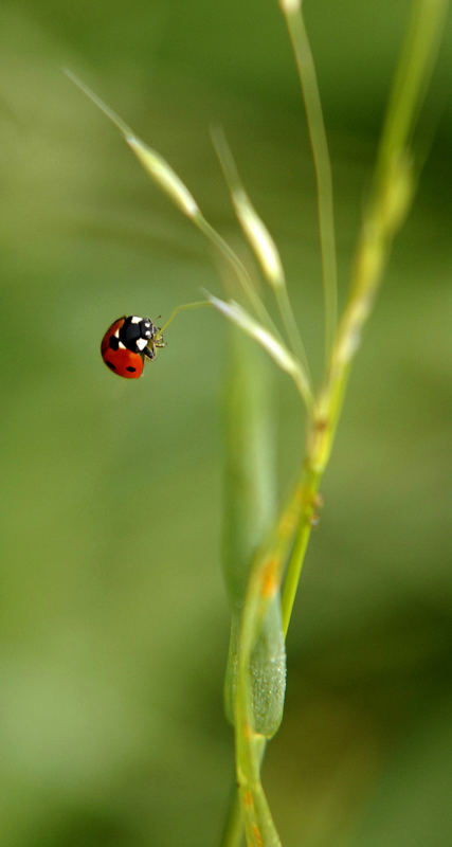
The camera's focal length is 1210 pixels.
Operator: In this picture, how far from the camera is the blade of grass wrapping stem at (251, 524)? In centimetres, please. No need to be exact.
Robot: 12 centimetres
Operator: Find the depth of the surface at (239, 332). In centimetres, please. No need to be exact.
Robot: 12 centimetres
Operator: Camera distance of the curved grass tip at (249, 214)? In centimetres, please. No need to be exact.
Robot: 13 centimetres
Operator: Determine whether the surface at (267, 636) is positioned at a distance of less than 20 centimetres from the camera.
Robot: Yep
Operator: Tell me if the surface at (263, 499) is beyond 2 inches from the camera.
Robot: Yep
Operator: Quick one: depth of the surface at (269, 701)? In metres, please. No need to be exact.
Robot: 0.13 metres
